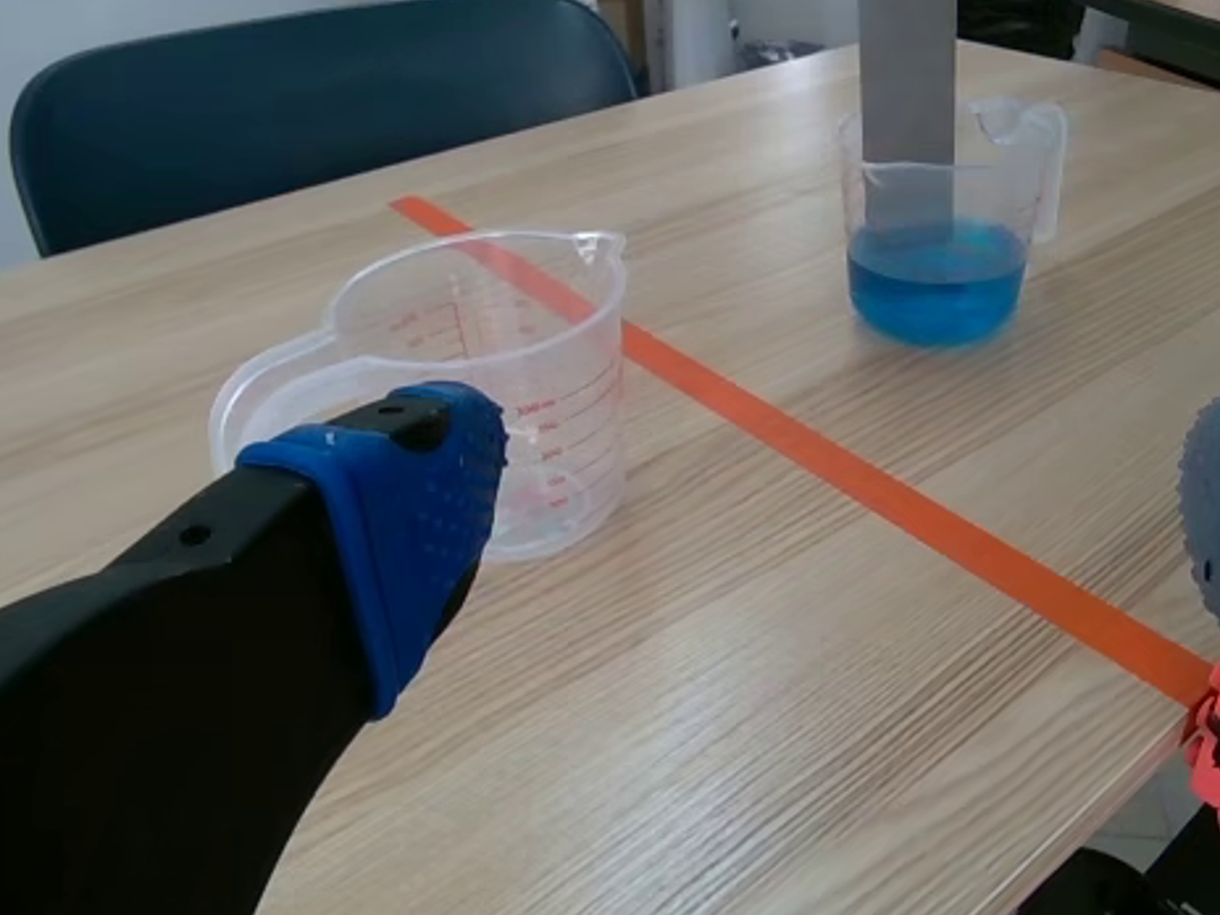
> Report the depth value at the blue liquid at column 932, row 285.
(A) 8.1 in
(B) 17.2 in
B
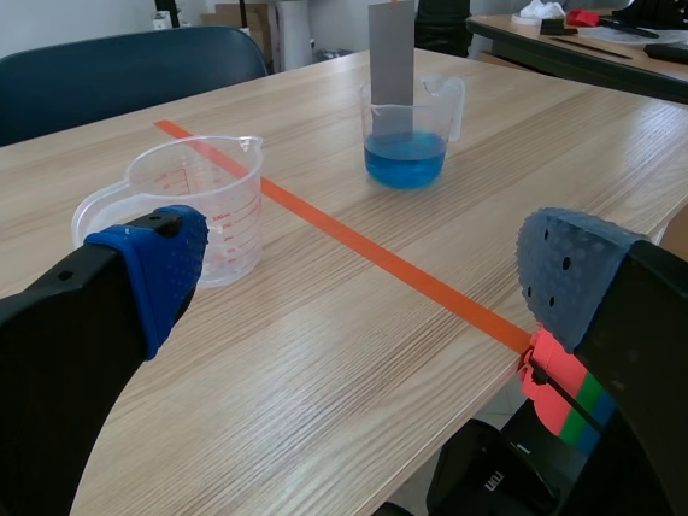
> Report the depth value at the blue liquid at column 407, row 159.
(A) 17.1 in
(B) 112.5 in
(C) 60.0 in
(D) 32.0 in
A
